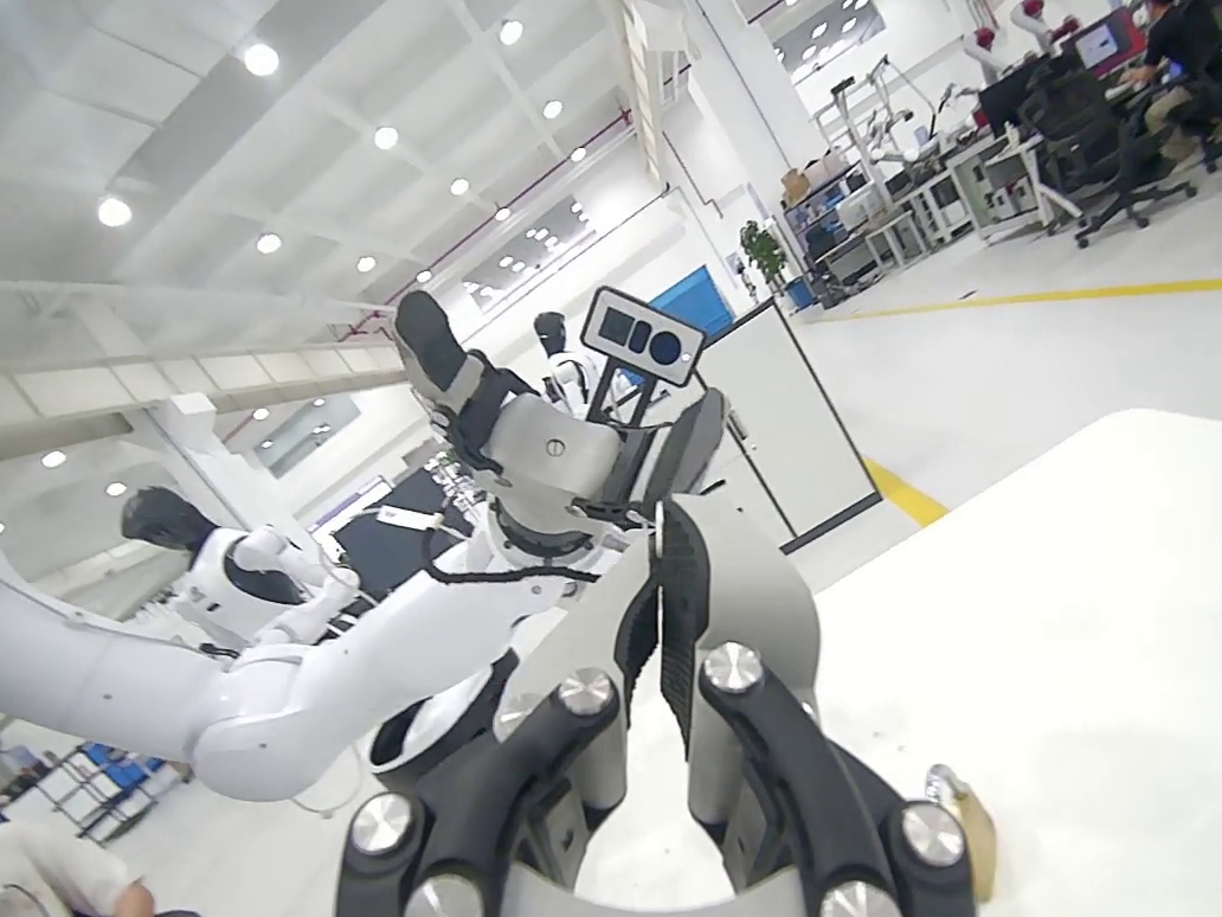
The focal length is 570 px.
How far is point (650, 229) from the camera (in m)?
6.20
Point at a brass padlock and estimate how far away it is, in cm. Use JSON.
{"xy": [970, 805], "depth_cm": 27.6}
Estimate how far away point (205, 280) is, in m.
4.34
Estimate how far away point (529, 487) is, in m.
0.27
